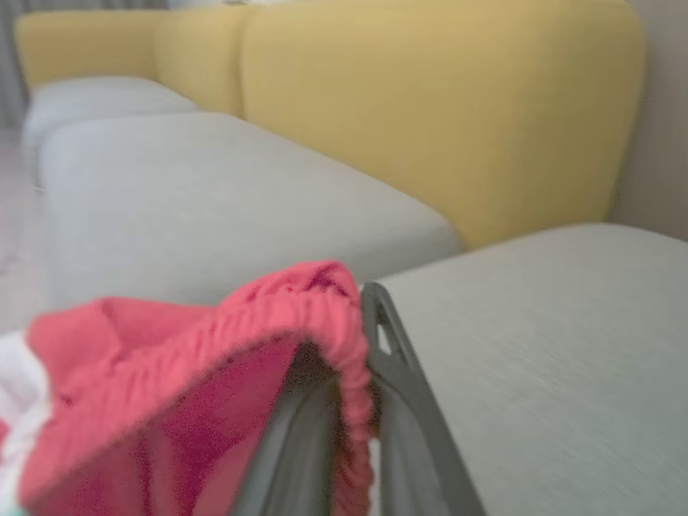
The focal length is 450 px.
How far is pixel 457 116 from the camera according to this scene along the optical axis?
0.719 metres

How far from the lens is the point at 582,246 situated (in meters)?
0.541

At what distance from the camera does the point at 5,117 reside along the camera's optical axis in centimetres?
289.2

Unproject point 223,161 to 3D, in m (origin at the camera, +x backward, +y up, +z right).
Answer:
(-0.870, 0.185, -0.230)

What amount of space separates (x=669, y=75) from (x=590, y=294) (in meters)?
0.512

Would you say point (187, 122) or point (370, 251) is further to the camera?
point (187, 122)

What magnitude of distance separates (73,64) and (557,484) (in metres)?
2.867

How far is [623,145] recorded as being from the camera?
747 millimetres

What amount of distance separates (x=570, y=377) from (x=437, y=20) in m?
0.636

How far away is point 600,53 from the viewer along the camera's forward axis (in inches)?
24.65

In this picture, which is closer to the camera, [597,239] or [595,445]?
[595,445]

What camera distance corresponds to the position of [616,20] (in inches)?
25.11

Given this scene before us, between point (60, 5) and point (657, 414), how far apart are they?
3632 millimetres

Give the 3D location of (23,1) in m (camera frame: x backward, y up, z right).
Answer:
(-2.722, 1.567, -1.952)

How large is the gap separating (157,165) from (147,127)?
0.394 meters

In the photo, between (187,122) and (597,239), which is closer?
(597,239)

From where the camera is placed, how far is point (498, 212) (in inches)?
27.82

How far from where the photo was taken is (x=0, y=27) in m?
2.710

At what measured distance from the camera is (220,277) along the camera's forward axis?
52.8 cm

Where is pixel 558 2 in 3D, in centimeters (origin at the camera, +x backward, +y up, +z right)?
(-60.4, 35.1, 29.3)

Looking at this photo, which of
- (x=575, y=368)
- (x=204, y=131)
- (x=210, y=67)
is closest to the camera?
(x=575, y=368)

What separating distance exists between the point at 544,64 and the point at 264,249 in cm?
45.7

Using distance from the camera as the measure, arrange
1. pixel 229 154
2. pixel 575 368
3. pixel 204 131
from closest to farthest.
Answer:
pixel 575 368 → pixel 229 154 → pixel 204 131
